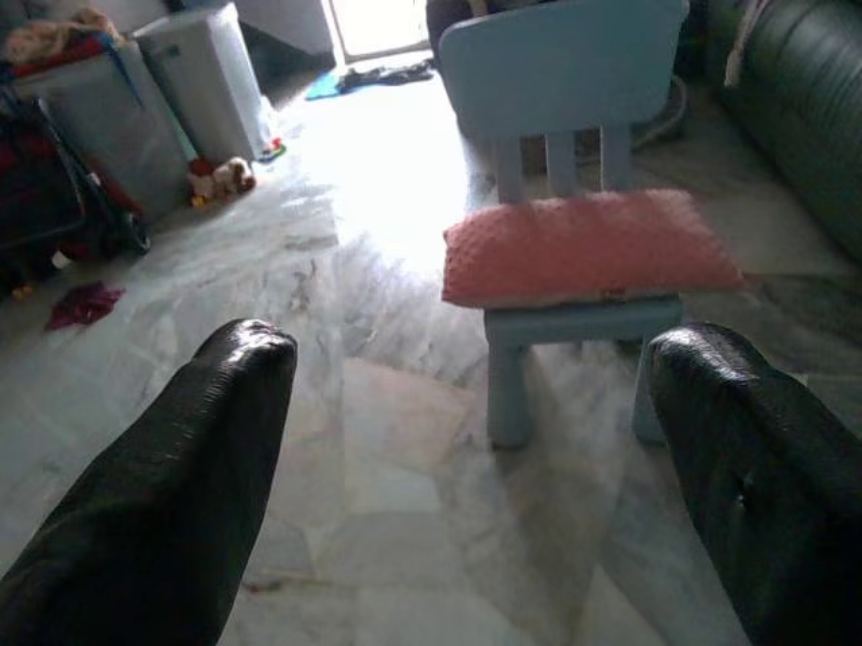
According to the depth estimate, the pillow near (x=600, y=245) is eight hundred nine millimetres from the camera.
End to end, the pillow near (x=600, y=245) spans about three hundred ninety-two millimetres.
